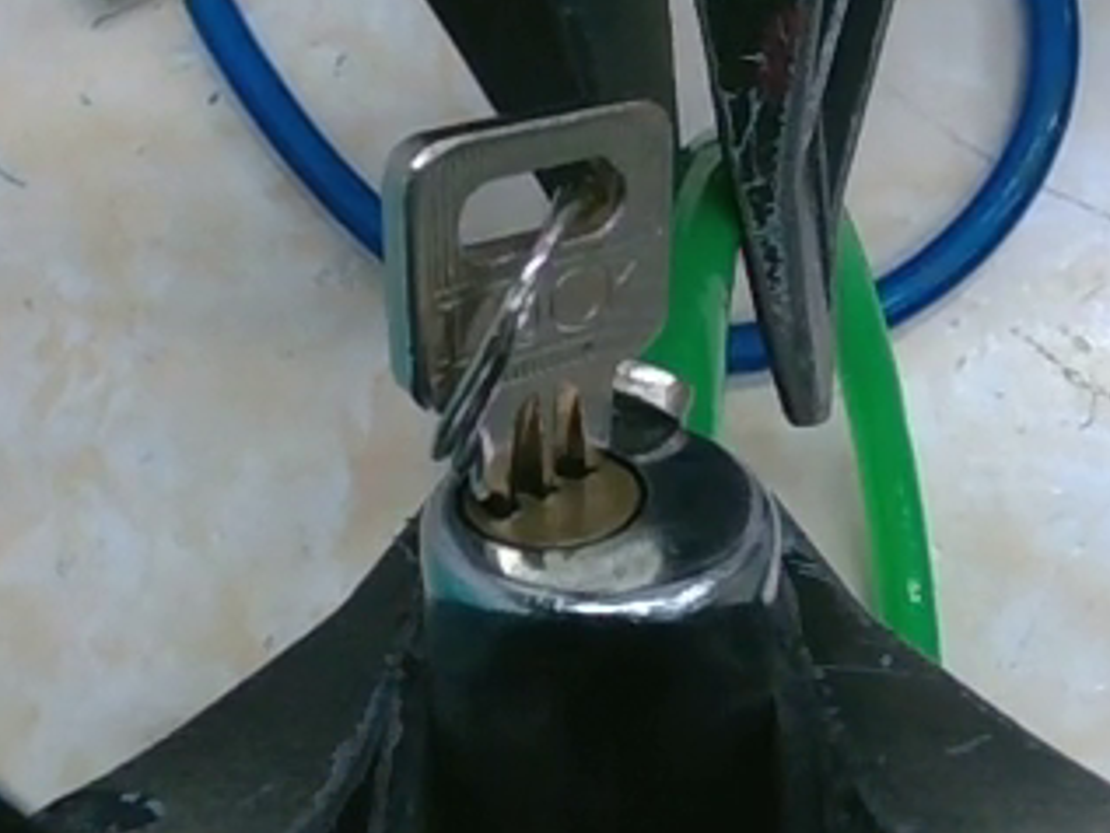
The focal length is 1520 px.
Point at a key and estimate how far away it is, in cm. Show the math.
Position in the image: (537, 306)
Edge pixels: (526, 120), (526, 502)
Size in the image = 502 - 120 = 382 px
Real size: about 2.7 cm
Distance = focal length * real size / size in the image = 1520 * 2.7 / 382 = 10.7 cm
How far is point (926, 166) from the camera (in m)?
0.358
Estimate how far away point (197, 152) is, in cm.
38.6
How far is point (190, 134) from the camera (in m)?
0.388
